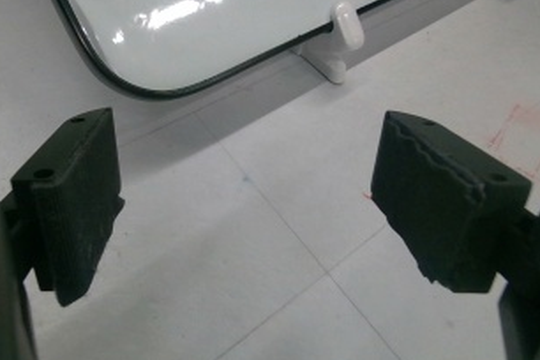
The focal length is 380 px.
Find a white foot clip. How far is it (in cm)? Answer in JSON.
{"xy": [323, 52], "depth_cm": 19.0}
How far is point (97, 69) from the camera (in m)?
0.131
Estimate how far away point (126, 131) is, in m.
0.171
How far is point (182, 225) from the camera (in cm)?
15.0
